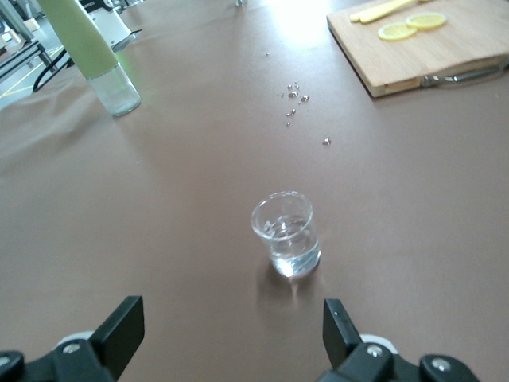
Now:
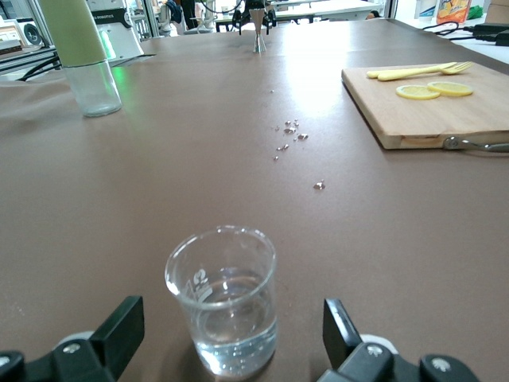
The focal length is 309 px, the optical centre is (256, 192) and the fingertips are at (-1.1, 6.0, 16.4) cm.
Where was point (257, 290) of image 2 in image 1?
[304, 227]
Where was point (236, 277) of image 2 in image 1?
[287, 221]
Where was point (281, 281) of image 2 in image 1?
[315, 217]
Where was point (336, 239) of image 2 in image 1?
[345, 181]
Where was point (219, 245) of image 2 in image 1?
[274, 205]
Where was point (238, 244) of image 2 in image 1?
[286, 202]
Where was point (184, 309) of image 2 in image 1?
[265, 242]
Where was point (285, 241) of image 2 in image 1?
[311, 190]
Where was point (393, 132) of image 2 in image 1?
[378, 82]
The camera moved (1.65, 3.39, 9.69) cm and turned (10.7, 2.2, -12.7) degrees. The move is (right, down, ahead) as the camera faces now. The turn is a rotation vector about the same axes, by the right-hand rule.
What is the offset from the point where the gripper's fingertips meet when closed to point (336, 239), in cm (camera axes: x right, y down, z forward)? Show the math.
Same point in image 1: (345, 181)
Lens distortion: small
Corrected for the turn = (345, 181) rotated by (-10.7, -2.2, 12.7) degrees = (328, 257)
Parallax in y = 257 − 239 = 18 px
Pixels from centre = 257 − 192 = 65 px
Depth = (focal length × move down − pixels from centre × move ahead) / parallax = (309 × 3.39 − 65 × 9.69) / 18 = (1047.51 − 629.85) / 18 = 417.66 / 18 = 23.2 cm
Right of the camera = (x − centre x) × depth / focal length = (336 − 256) × 23.2 / 309 = 6.0 cm
Down from the camera = (y − centre y) × depth / focal length = (239 − 192) × 23.2 / 309 = 3.5 cm
From the fingertips = (right, down, depth) − fingertips = (6.0, 3.5, 23.2) − (-1.1, 6.0, 16.4) = (7.1, -2.5, 6.8) cm
Between the fingers? no
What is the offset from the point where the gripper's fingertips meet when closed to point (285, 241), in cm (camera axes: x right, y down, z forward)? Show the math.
Same point in image 1: (311, 190)
Lens distortion: small
Corrected for the turn = (311, 190) rotated by (-10.7, -2.2, 12.7) degrees = (293, 259)
Parallax in y = 259 − 241 = 18 px
Pixels from centre = 259 − 192 = 67 px
Depth = (focal length × move down − pixels from centre × move ahead) / parallax = (309 × 3.39 − 67 × 9.69) / 18 = (1047.51 − 649.23) / 18 = 398.28 / 18 = 22.1 cm
Right of the camera = (x − centre x) × depth / focal length = (285 − 256) × 22.1 / 309 = 2.1 cm
Down from the camera = (y − centre y) × depth / focal length = (241 − 192) × 22.1 / 309 = 3.5 cm
From the fingertips = (right, down, depth) − fingertips = (2.1, 3.5, 22.1) − (-1.1, 6.0, 16.4) = (3.2, -2.5, 5.7) cm
Between the fingers? no
